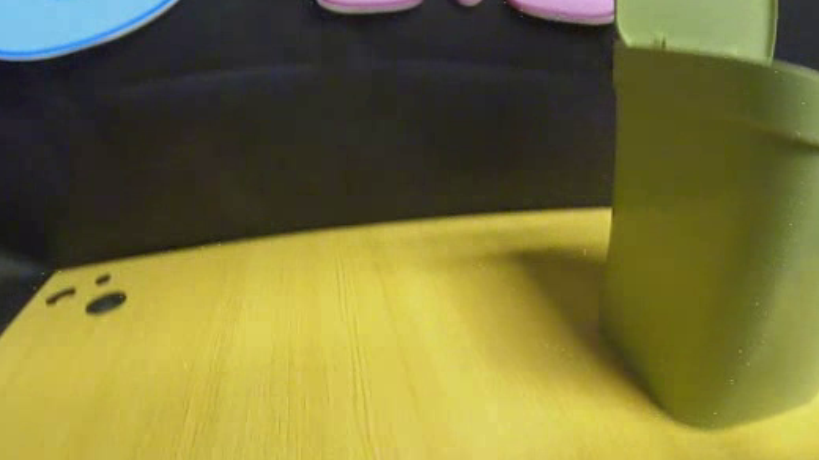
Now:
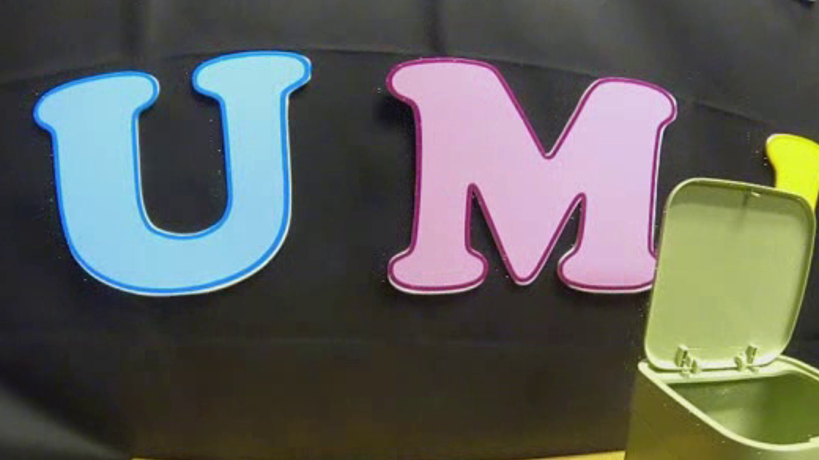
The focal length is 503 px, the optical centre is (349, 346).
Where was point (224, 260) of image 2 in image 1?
[131, 4]
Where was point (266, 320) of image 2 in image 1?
[181, 64]
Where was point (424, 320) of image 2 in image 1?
[361, 44]
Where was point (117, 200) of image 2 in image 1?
out of view
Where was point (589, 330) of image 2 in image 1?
[551, 60]
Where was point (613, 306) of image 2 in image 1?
[573, 37]
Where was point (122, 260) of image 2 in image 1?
[18, 29]
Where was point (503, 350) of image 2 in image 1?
[456, 82]
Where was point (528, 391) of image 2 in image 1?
[490, 132]
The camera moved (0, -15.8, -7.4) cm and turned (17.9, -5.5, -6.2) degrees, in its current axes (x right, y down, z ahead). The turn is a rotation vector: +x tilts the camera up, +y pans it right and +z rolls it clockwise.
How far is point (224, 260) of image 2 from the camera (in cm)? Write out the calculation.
Same point in image 1: (131, 4)
Lens distortion: too large to triangulate
Estimated depth ~ 54.6 cm
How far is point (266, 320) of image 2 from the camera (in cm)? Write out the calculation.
Same point in image 1: (181, 64)
Lens distortion: too large to triangulate
Estimated depth ~ 58.6 cm
